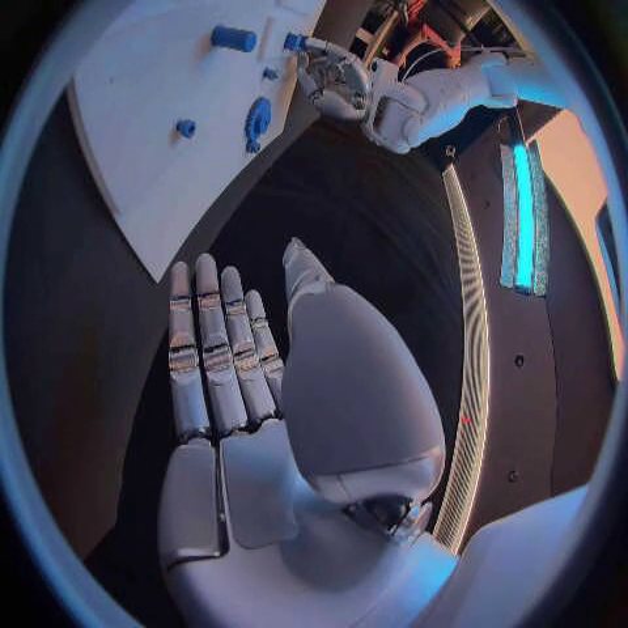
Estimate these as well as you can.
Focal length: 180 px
Which object lies further away from the lens, the spot at <158, 313> or the spot at <177, 236>? Of the spot at <158, 313> and the spot at <177, 236>, the one with the larger depth is the spot at <158, 313>.
Taking the spot at <181, 229> as the reference, how far behind it is the spot at <249, 200> in depth? Relative to the spot at <181, 229>, the spot at <249, 200> is further back by 187 mm.
Please report the distance between the lens and the spot at <251, 204>. The distance from the camera to the spot at <251, 204> is 379 mm.
Please compute the straight-line distance between the spot at <238, 212> and the spot at <251, 204>. A straight line from the spot at <238, 212> to the spot at <251, 204> would be 39 mm long.
At what distance from the camera does the spot at <219, 246> appear? In camera coordinates, the spot at <219, 246> has a depth of 328 mm.
How far into the scene is the spot at <238, 212>, counting from the camera? The spot at <238, 212> appears at a camera distance of 360 mm.
What's the length of the vector from the spot at <181, 229> to the spot at <219, 246>? In the real scene, the spot at <181, 229> and the spot at <219, 246> are separated by 139 mm, point to point.
